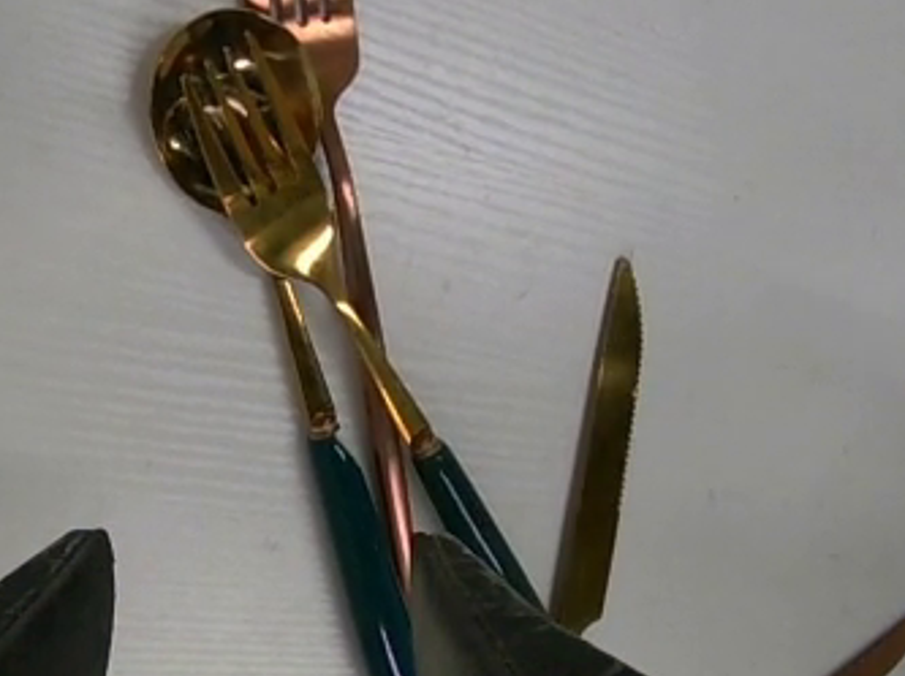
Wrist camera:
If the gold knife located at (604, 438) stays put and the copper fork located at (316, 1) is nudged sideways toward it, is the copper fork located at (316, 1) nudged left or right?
right
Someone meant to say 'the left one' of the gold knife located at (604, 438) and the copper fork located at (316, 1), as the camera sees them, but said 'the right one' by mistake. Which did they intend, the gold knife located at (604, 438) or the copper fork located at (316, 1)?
the copper fork
